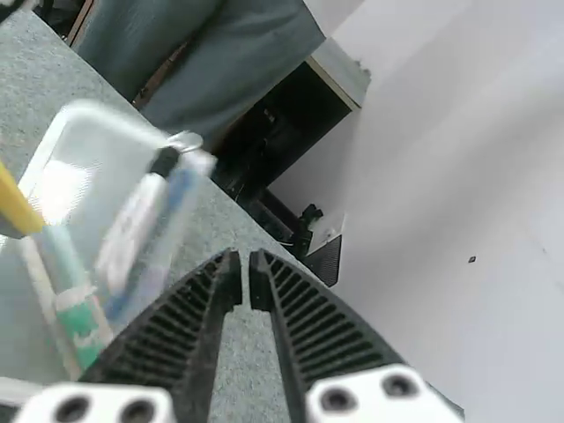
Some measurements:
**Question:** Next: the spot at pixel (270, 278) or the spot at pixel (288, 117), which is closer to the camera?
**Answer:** spot at pixel (270, 278)

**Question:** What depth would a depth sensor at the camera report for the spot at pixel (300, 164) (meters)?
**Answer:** 1.61

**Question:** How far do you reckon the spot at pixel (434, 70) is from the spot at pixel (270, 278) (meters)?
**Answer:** 1.48

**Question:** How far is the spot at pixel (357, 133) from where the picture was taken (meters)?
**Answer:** 1.51

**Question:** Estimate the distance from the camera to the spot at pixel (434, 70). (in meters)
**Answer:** 1.40

